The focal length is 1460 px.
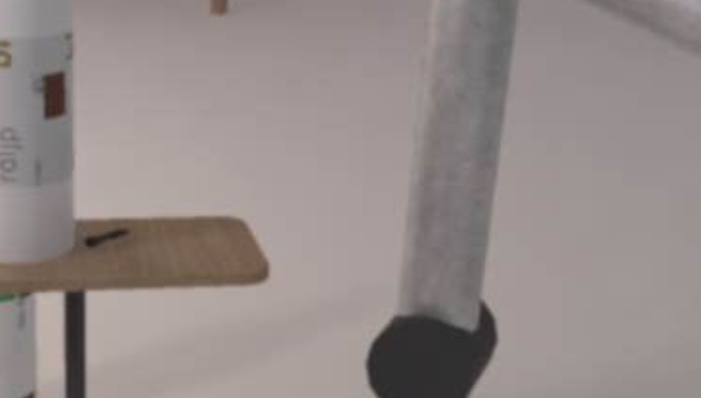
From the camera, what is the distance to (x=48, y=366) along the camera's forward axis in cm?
111.8

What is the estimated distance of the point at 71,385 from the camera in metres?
0.78

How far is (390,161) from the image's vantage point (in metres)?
1.72

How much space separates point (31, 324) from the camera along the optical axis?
98.0 cm
